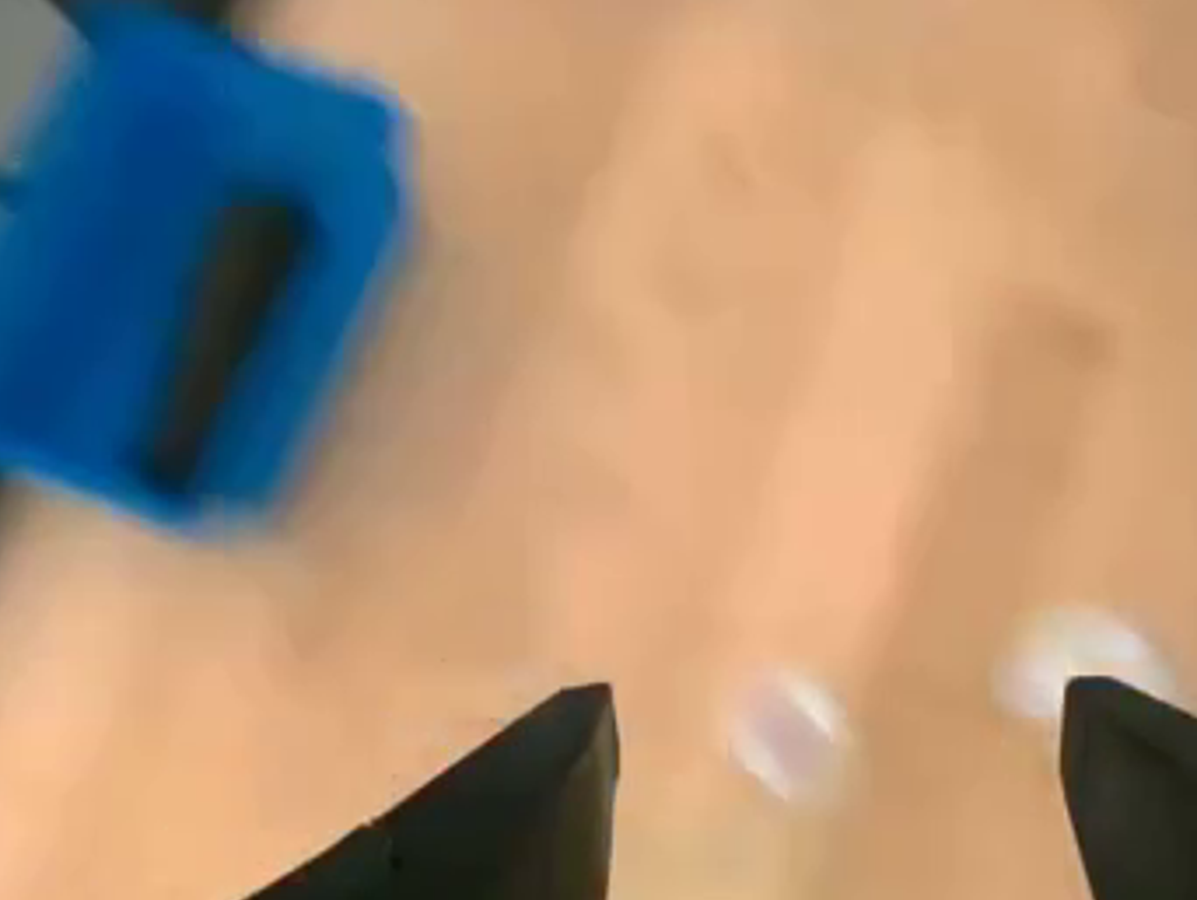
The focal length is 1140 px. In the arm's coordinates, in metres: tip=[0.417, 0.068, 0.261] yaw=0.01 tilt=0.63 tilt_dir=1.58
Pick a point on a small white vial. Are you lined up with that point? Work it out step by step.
Small white vial: pixel (785, 730)
Spot straight below the gripper: (775, 811)
Offset right in the image ≈ 0.003 m
Offset up in the image ≈ 0.025 m
Image right, in the arm's axes = (cos(yaw), sin(yaw)) = (cos(0.01), sin(0.01)) = (1.000, 0.010)
Image up, in the arm's axes = (-sin(yaw), cos(yaw)) = (-0.010, 1.000)
Move = offset right × image right + offset up × image up = 0.003 × (1.000, 0.010) + 0.025 × (-0.010, 1.000) = (0.003, 0.025) m
Target = tip + move = (0.417, 0.068) + (0.003, 0.025) = (0.420, 0.093) m
Length of the move = √(0.003² + 0.025²) = 0.025 m
Lined up (within 0.02 m)? 0.025 ≥ 0.02, so no
